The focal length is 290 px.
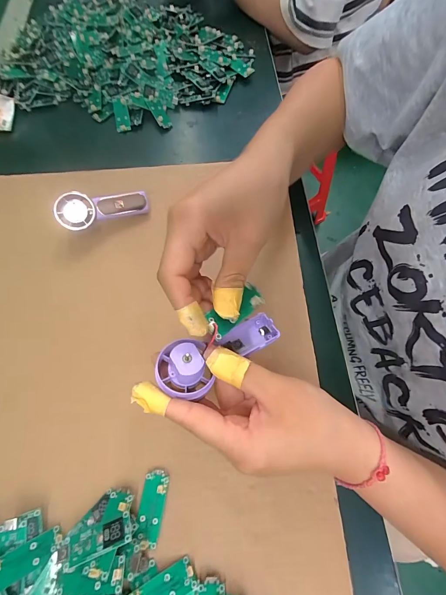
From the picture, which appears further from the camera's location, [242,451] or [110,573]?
[110,573]

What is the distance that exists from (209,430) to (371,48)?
33.2 cm

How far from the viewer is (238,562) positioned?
219 millimetres

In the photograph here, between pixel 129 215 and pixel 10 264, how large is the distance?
0.474ft

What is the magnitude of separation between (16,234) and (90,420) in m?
0.232

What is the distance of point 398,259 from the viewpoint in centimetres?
24.2

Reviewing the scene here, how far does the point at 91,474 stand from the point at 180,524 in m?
0.084

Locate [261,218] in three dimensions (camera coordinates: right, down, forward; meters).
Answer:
(0.024, -0.050, 0.186)

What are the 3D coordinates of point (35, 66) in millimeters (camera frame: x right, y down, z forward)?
(-271, -332, 425)

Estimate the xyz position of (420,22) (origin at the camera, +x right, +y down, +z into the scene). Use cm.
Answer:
(14.8, -20.5, 22.0)

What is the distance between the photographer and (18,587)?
8.12 inches

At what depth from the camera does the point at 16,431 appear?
0.263 meters

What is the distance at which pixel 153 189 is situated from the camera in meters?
0.351

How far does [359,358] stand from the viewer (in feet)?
1.023

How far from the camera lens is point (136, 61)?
0.406 m

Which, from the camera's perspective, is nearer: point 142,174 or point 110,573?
point 110,573

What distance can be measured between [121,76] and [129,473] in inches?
18.87

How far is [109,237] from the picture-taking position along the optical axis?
33.0 cm

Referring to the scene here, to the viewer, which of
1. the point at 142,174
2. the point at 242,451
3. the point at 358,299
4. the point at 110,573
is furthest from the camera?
the point at 142,174

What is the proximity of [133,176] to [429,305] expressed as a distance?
33.7 cm

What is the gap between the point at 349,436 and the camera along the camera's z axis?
0.175 meters

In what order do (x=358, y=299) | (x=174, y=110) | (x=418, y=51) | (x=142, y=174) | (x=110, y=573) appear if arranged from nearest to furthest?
(x=110, y=573), (x=418, y=51), (x=358, y=299), (x=142, y=174), (x=174, y=110)

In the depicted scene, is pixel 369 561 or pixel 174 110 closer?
pixel 369 561
